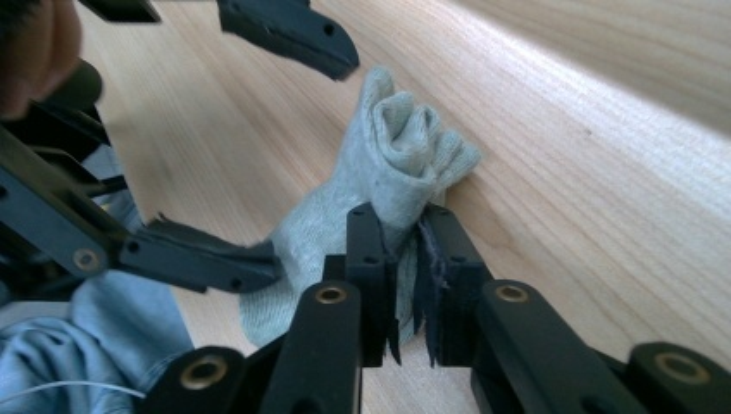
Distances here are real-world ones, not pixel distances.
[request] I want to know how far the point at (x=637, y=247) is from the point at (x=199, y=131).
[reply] 192mm.
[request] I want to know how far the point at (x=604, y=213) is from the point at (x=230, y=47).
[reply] 192mm.
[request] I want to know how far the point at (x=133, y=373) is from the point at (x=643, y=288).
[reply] 266mm.
